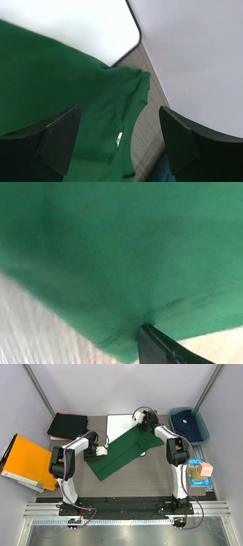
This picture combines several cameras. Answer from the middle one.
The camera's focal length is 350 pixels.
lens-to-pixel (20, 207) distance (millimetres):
109
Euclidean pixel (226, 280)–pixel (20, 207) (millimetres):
78
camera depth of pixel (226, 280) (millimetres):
133
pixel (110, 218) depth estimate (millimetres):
112
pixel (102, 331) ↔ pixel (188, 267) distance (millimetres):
56
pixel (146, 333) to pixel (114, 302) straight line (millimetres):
21
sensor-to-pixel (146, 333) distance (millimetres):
133
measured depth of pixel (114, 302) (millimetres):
146
